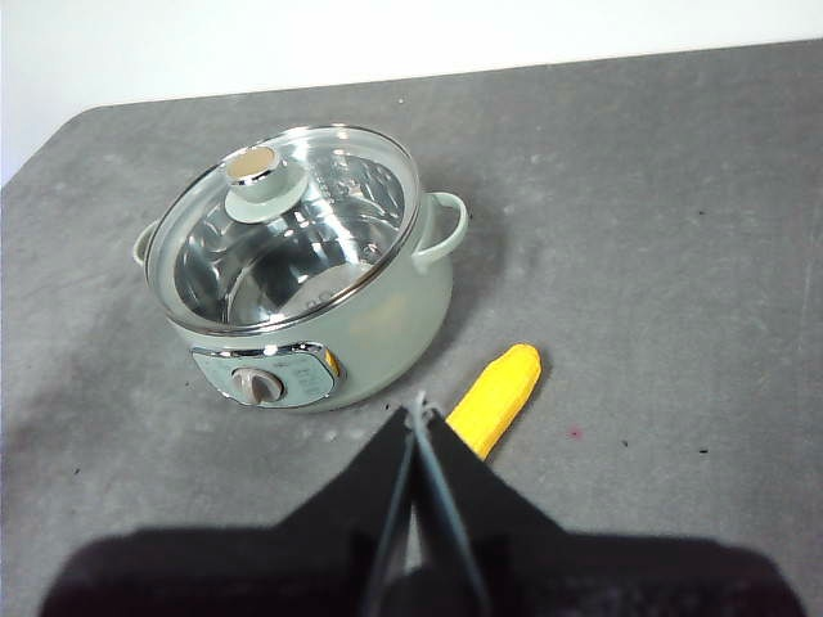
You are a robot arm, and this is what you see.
the pot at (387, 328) ahead of fingertips along the gripper's axis:
12 inches
the corn lateral side relative to the gripper:
right
the pot L/R of the gripper:
left
